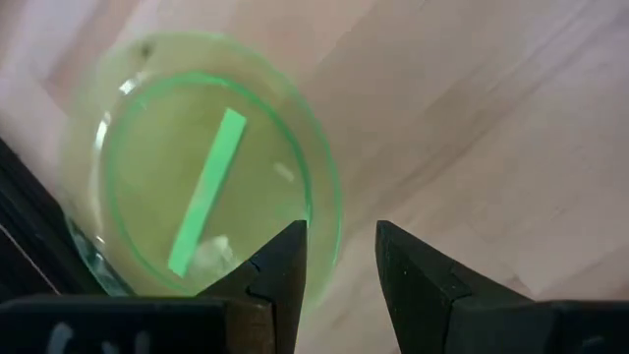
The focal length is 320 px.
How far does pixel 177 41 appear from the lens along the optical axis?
168mm

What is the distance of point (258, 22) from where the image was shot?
154 mm

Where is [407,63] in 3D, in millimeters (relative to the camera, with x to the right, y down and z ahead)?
(40, -51, 140)

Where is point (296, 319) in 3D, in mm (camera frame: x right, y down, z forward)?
(-5, 37, 84)

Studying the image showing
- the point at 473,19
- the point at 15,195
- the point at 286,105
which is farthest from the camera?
the point at 15,195

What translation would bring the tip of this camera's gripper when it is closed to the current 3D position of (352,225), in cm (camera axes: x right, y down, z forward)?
(0.8, 0.4, 5.1)

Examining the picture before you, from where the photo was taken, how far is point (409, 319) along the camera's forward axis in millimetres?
78

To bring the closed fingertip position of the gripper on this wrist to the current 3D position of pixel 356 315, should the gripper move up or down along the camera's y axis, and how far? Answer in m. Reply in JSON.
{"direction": "down", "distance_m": 0.053}

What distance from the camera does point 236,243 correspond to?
18.0 cm

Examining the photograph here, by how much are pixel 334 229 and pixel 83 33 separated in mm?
183

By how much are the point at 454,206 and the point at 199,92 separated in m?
0.14

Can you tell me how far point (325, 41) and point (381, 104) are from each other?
3.9cm

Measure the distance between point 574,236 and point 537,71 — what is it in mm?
72

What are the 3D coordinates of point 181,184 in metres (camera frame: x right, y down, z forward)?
(-0.078, 0.003, 0.183)

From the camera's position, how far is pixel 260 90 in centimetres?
16.0

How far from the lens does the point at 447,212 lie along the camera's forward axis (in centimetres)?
14.7

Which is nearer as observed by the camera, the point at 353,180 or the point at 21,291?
the point at 353,180

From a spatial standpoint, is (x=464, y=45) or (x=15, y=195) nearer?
(x=464, y=45)

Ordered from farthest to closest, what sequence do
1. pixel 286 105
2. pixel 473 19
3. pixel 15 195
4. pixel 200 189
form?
pixel 15 195
pixel 200 189
pixel 286 105
pixel 473 19

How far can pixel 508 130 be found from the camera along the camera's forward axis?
0.440ft

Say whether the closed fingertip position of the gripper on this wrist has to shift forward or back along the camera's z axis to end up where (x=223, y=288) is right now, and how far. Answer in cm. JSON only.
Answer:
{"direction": "back", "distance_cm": 4.9}

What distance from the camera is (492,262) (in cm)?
14.5

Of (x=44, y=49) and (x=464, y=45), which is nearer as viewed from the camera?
(x=464, y=45)

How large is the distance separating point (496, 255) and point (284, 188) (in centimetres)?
10.6

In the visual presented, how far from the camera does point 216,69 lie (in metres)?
0.16

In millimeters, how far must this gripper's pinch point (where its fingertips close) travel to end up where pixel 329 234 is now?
56

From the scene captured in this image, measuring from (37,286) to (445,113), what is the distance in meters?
0.28
